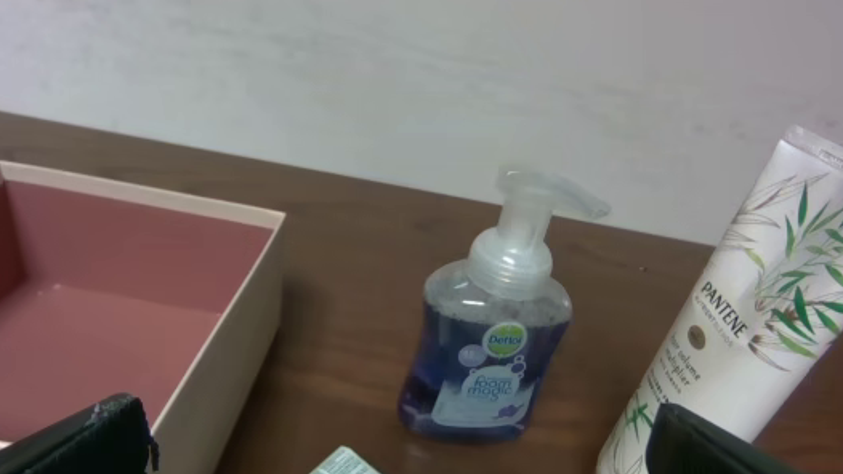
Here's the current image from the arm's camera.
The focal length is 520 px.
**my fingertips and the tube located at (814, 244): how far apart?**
I estimate 0.174 meters.

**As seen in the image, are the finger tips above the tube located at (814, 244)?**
No.

